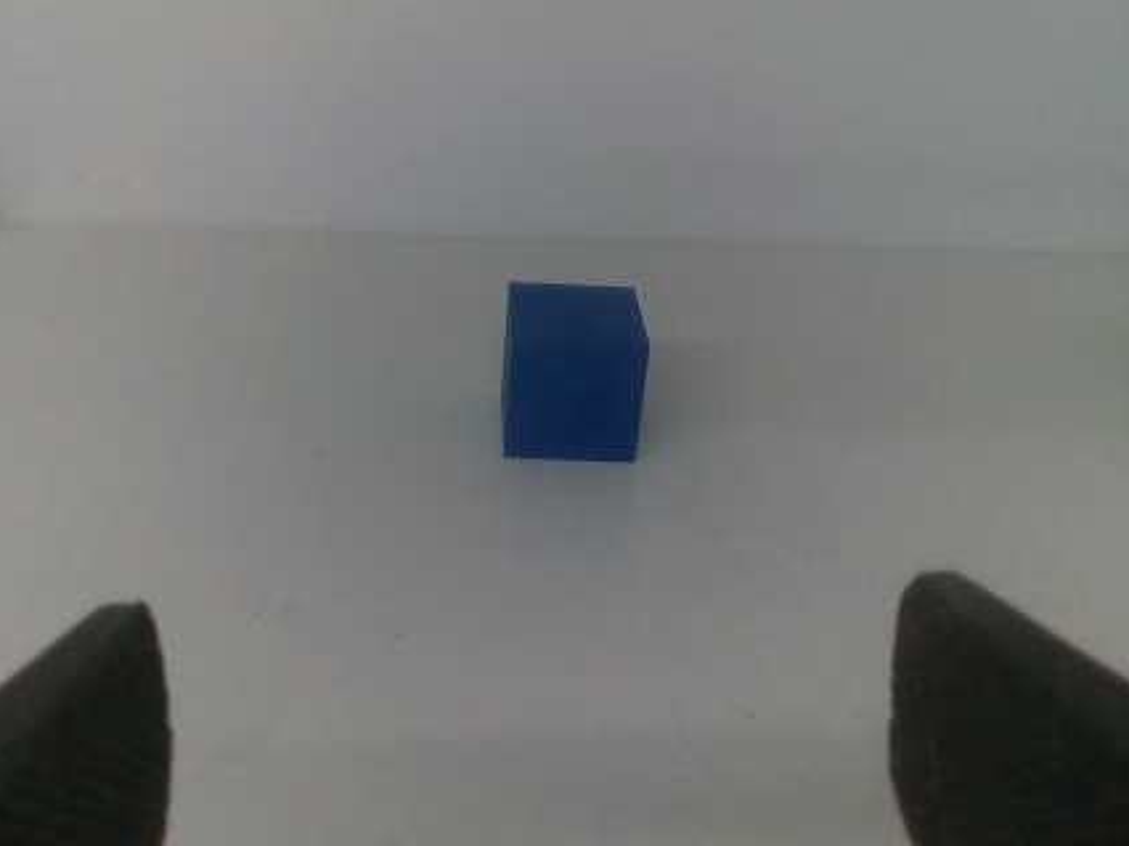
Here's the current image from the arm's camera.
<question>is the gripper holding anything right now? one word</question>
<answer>No</answer>
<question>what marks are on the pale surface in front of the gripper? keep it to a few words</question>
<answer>Small dark specks and faint scratches</answer>
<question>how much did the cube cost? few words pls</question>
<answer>Can't tell from the photo</answer>
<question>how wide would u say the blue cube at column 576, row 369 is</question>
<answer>I'd say 2.0 in.</answer>
